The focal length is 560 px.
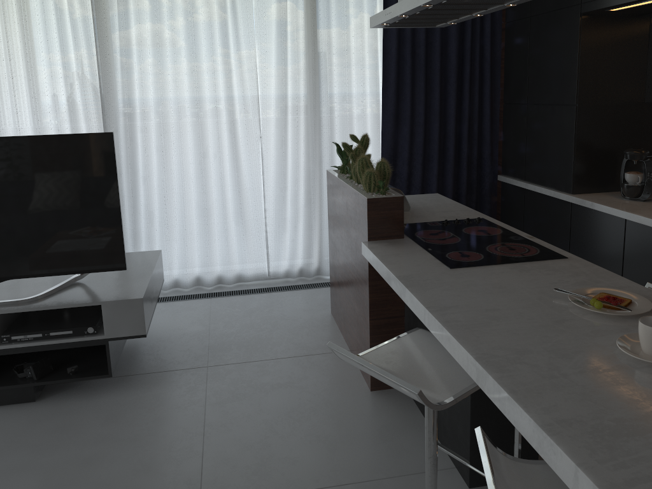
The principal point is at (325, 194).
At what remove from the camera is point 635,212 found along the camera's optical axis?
3.02m

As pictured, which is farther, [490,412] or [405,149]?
[405,149]

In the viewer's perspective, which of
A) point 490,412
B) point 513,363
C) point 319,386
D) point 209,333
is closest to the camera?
point 513,363

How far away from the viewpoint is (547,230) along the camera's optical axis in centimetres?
387

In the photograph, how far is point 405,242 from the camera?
102 inches

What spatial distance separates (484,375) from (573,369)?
0.71 feet

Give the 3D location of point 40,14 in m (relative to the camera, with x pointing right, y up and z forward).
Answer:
(-1.95, 1.23, 3.85)

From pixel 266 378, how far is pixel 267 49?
2.33m

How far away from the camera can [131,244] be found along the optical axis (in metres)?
4.14

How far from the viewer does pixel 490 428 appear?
204 centimetres

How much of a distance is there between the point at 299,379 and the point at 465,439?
1.05 m

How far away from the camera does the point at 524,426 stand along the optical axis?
1.21 metres

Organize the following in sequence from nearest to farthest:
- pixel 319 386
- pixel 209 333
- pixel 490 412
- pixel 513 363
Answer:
pixel 513 363 < pixel 490 412 < pixel 319 386 < pixel 209 333

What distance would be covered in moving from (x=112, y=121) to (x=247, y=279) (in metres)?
1.53

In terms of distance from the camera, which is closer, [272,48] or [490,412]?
[490,412]

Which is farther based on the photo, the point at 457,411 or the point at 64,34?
the point at 64,34

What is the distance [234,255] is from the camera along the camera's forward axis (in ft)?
14.2

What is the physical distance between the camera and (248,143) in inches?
165

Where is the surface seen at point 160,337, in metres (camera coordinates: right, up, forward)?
(-1.01, -0.88, 3.45)

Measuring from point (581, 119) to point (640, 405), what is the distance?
8.59 feet

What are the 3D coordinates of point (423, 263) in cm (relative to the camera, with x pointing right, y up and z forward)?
(39, -28, 225)

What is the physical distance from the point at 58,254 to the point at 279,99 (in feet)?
6.42

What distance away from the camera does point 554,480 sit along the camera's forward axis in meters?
1.18
